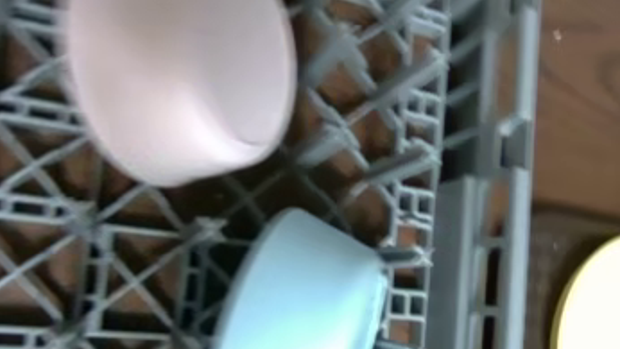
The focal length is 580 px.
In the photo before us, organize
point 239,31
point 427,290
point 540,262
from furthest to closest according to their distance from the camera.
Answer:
1. point 540,262
2. point 427,290
3. point 239,31

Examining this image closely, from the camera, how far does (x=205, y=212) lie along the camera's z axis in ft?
1.13

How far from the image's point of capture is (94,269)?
323 mm

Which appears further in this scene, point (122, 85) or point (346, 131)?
point (346, 131)

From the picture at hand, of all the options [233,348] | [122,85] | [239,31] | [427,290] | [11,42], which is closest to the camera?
[233,348]

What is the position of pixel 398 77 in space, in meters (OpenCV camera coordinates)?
(0.057, -0.061, 0.374)

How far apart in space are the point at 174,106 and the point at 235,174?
0.11 meters

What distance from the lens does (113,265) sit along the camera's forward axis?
321mm

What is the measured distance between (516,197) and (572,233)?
157 mm

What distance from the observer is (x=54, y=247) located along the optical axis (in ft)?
1.04

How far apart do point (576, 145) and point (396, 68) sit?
0.17m

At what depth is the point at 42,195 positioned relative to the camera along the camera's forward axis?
12.76 inches

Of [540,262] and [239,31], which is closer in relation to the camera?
[239,31]

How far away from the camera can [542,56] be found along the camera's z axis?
0.45 metres

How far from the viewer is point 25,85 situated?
324 mm

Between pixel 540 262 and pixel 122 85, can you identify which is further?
pixel 540 262

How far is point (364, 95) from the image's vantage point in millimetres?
391

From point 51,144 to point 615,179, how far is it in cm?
40.7

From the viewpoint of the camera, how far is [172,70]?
0.25 m

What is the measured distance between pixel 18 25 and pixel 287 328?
21.7cm

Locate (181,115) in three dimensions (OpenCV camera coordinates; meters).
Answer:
(-0.051, -0.023, 0.250)

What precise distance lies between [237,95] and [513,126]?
0.512 feet

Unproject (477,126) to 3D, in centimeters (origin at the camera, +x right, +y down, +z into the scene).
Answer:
(10.4, -3.0, 35.5)
